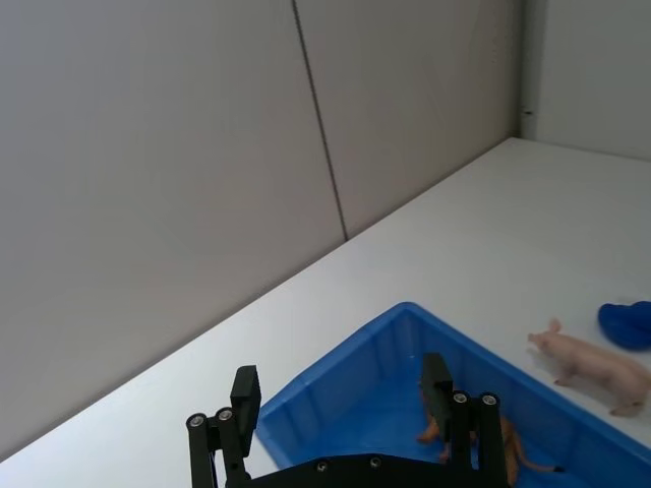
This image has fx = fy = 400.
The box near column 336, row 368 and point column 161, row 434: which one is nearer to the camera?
That would be the box near column 336, row 368.
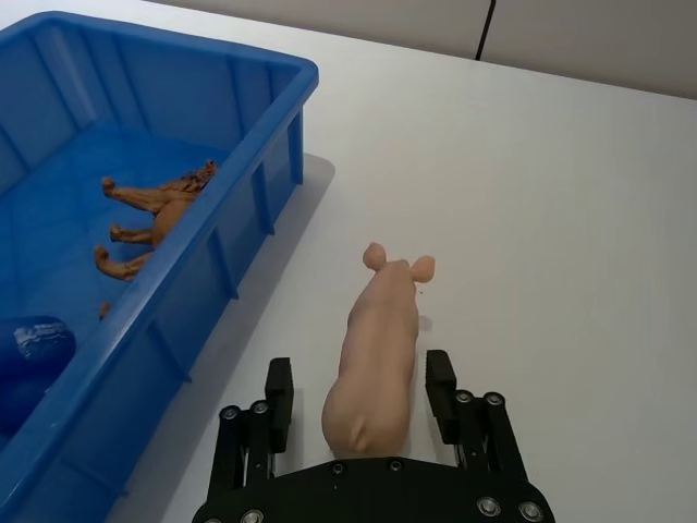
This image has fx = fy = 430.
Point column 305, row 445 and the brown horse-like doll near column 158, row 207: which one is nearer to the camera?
That would be point column 305, row 445.
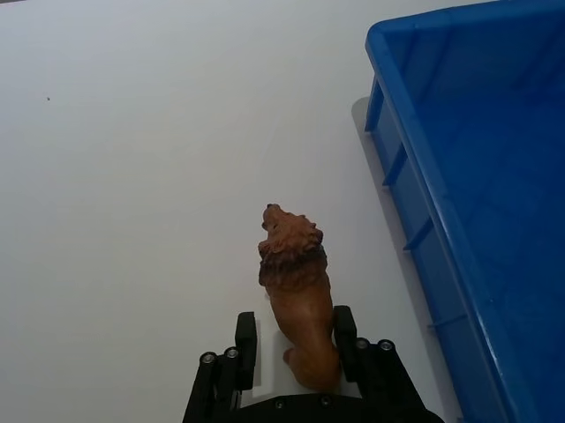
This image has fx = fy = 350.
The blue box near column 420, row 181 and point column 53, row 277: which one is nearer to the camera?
That would be the blue box near column 420, row 181.
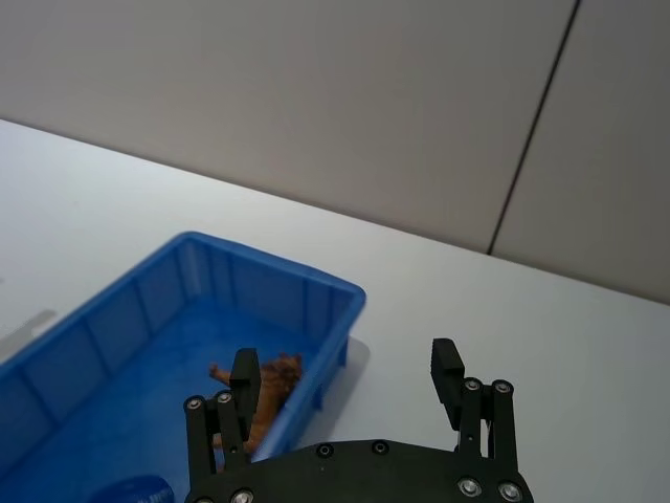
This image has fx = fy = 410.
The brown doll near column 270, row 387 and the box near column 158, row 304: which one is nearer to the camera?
That would be the brown doll.
